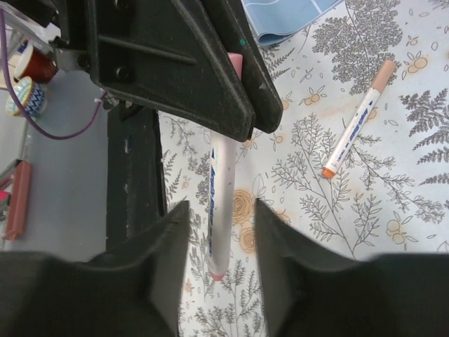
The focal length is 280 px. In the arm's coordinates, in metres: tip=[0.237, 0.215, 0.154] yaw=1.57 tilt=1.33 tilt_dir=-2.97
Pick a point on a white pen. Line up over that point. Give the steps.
White pen: at (387, 69)
Where the gripper would land: (308, 241)
Offset right in the picture ≈ 0.096 m
Offset up in the picture ≈ 0.146 m
Picture right, in the arm's axes = (cos(yaw), sin(yaw)) = (cos(1.57), sin(1.57)) = (0.001, 1.000)
Picture up, in the arm's axes = (-sin(yaw), cos(yaw)) = (-1.000, 0.001)
Move = offset right × picture right + offset up × picture up = 0.096 × (0.001, 1.000) + 0.146 × (-1.000, 0.001) = (-0.146, 0.096) m
New position = tip + move = (0.237, 0.215) + (-0.146, 0.096) = (0.091, 0.311) m
Length of the move = √((-0.146)² + 0.096²) = 0.175 m
Already lined up (within 0.02 m)? 0.175 ≥ 0.02, so no
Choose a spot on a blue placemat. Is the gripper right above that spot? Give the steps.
Blue placemat: at (275, 19)
Where the gripper would land: (308, 241)
Offset right in the picture ≈ -0.005 m
Offset up in the picture ≈ 0.281 m
Picture right, in the arm's axes = (cos(yaw), sin(yaw)) = (cos(1.57), sin(1.57)) = (0.001, 1.000)
Picture up, in the arm's axes = (-sin(yaw), cos(yaw)) = (-1.000, 0.001)
Move = offset right × picture right + offset up × picture up = -0.005 × (0.001, 1.000) + 0.281 × (-1.000, 0.001) = (-0.281, -0.005) m
New position = tip + move = (0.237, 0.215) + (-0.281, -0.005) = (-0.044, 0.210) m
Length of the move = √((-0.281)² + (-0.005)²) = 0.281 m
Lined up (within 0.02 m)? 0.281 ≥ 0.02, so no
